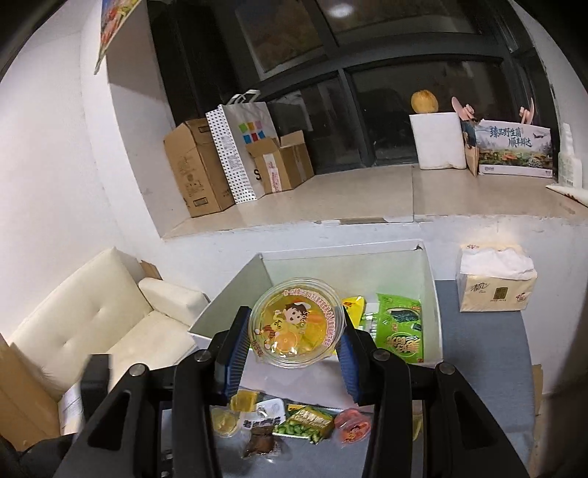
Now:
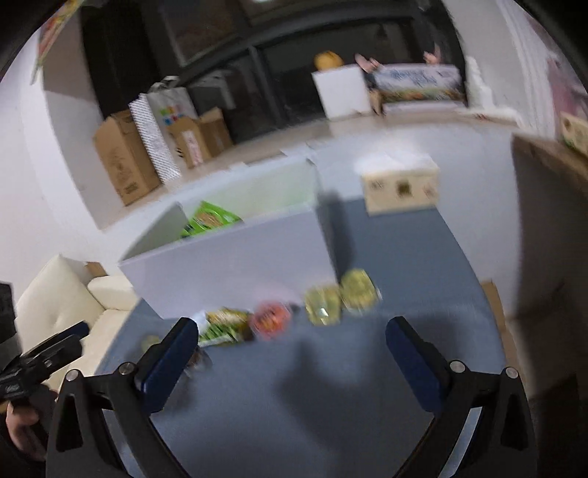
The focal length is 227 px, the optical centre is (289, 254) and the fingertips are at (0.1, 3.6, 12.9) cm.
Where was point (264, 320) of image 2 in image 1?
[348, 431]
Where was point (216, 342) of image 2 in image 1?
[294, 437]
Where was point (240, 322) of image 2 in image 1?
[323, 425]
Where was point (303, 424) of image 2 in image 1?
out of view
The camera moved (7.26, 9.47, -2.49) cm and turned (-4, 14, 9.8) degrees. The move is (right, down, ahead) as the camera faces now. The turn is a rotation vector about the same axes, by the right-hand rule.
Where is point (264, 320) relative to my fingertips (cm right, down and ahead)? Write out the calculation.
Same point in image 1: (348, 431)
Lens distortion: too large to triangulate
Depth by eye ≈ 23.4 cm
Right of the camera ≈ -2.7 cm
Down from the camera ≈ 7.0 cm
Offset = (right, down, depth) − fingertips = (-2.7, 7.0, 23.4) − (0.1, 3.6, 12.9) = (-2.8, 3.4, 10.5) cm
Would closing now pinch that exact spot? no
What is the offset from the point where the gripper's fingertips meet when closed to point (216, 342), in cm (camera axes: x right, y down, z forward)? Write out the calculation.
Same point in image 1: (294, 437)
Lens distortion: too large to triangulate
Depth by eye ≈ 23.3 cm
Right of the camera ≈ -8.3 cm
Down from the camera ≈ 10.0 cm
Offset = (right, down, depth) − fingertips = (-8.3, 10.0, 23.3) − (0.1, 3.6, 12.9) = (-8.4, 6.4, 10.4) cm
Would closing now pinch that exact spot? no
